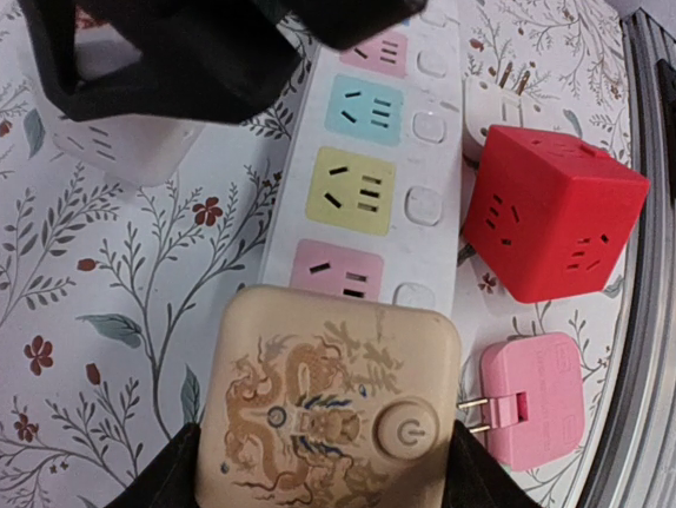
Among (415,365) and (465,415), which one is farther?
(465,415)

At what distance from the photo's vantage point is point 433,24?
0.650 feet

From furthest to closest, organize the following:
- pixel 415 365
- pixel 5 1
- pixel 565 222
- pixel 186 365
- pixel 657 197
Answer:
pixel 657 197 > pixel 5 1 > pixel 186 365 > pixel 565 222 > pixel 415 365

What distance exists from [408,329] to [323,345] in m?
0.019

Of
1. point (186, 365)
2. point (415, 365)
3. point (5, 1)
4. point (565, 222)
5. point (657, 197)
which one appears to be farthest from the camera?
point (657, 197)

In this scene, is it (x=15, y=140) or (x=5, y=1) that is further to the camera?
(x=5, y=1)

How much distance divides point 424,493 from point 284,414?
1.42 inches

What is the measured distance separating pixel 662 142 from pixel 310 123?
12.90 inches

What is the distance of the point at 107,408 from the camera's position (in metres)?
0.144

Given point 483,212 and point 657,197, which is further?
point 657,197

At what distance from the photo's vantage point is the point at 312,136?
165 mm

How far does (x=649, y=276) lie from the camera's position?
0.741 ft

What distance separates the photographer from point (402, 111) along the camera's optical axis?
176 mm

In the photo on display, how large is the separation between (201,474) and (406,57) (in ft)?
0.646

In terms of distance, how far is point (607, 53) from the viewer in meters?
0.294

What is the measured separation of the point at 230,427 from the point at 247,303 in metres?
0.027

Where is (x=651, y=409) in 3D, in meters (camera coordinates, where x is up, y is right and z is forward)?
(-0.105, 0.210, 0.199)

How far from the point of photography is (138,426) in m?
0.145

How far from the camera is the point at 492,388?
17.0 cm

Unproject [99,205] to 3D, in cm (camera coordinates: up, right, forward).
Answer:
(2.2, -11.3, 16.6)

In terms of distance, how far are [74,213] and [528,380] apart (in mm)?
229

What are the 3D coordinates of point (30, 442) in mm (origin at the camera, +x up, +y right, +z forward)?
(-87, -137, 130)

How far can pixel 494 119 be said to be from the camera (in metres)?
0.209
